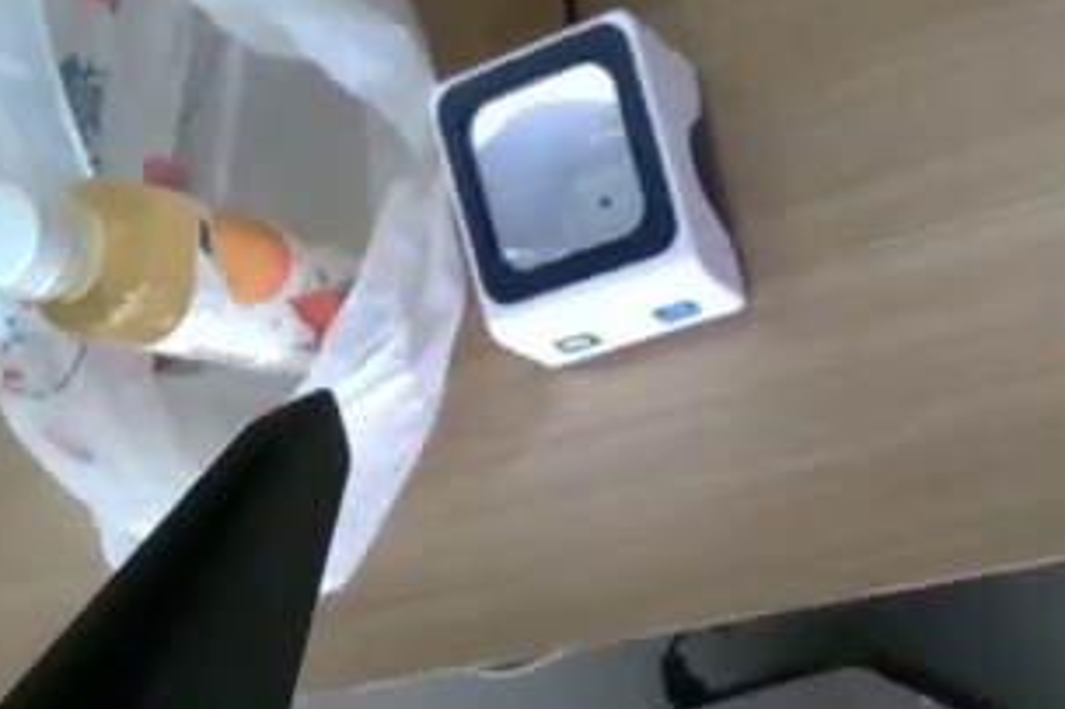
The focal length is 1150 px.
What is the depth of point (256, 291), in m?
0.456
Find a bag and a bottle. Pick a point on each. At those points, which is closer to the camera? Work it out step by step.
Bag: at (155, 19), depth ≈ 54.8 cm
Bottle: at (179, 277), depth ≈ 42.1 cm
Depths: 42.1 < 54.8
Closer to the camera: bottle
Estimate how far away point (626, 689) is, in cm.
124.7
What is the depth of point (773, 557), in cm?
46.5
